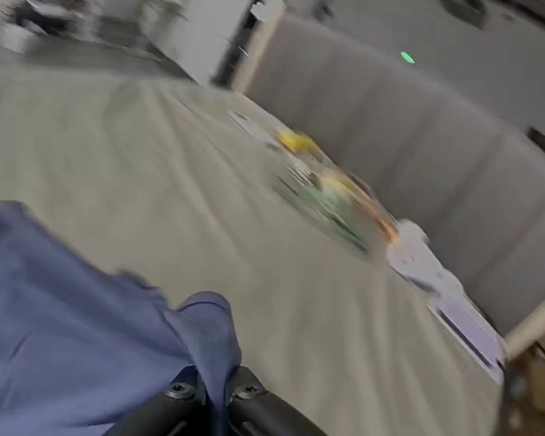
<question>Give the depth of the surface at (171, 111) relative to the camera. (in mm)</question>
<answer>Around 708 millimetres</answer>
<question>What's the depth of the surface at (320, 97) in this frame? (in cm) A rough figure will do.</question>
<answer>Around 87 centimetres</answer>
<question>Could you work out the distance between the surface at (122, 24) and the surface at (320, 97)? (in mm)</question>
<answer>Around 5092 millimetres</answer>
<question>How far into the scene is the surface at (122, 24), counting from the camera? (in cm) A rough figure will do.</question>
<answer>Around 430 centimetres</answer>
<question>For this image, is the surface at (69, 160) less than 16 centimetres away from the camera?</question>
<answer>No</answer>
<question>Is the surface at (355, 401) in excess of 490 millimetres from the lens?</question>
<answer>No</answer>
